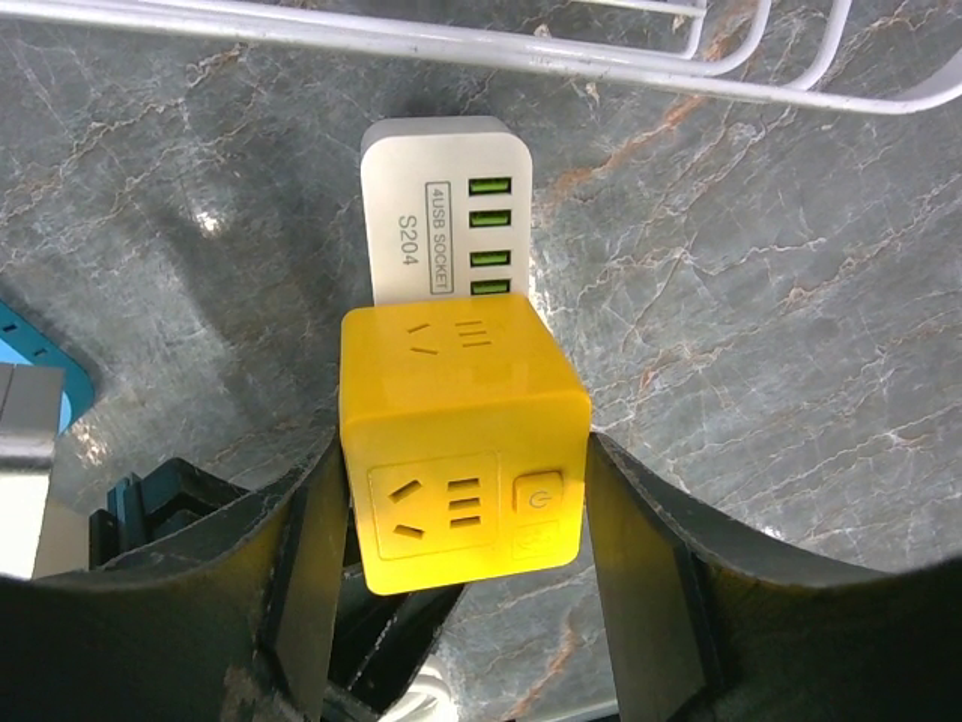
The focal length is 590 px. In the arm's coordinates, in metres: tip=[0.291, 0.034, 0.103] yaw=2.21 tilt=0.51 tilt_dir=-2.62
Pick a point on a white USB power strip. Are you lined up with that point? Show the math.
White USB power strip: at (445, 181)
Where the gripper would land: (470, 444)
Gap right in the picture ≈ -0.004 m
Gap up in the picture ≈ 0.062 m
Picture right, in the arm's axes = (cos(yaw), sin(yaw)) = (cos(2.21), sin(2.21)) = (-0.597, 0.803)
Picture up, in the arm's axes = (-sin(yaw), cos(yaw)) = (-0.803, -0.597)
Move = gap right × picture right + gap up × picture up = -0.004 × (-0.597, 0.803) + 0.062 × (-0.803, -0.597) = (-0.047, -0.040) m
New position = tip + move = (0.291, 0.034) + (-0.047, -0.040) = (0.244, -0.006) m
Length of the move = √((-0.047)² + (-0.040)²) = 0.062 m
Lined up (within 0.02 m)? 0.062 ≥ 0.02, so no
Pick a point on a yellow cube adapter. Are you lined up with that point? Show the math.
Yellow cube adapter: at (466, 406)
Where the gripper would land: (470, 444)
Gap right in the picture ≈ -0.001 m
Gap up in the picture ≈ 0.015 m
Picture right, in the arm's axes = (cos(yaw), sin(yaw)) = (cos(2.21), sin(2.21)) = (-0.597, 0.803)
Picture up, in the arm's axes = (-sin(yaw), cos(yaw)) = (-0.803, -0.597)
Move = gap right × picture right + gap up × picture up = -0.001 × (-0.597, 0.803) + 0.015 × (-0.803, -0.597) = (-0.011, -0.010) m
New position = tip + move = (0.291, 0.034) + (-0.011, -0.010) = (0.280, 0.024) m
Length of the move = √((-0.011)² + (-0.010)²) = 0.015 m
Lined up (within 0.02 m)? 0.015 < 0.02, so yes
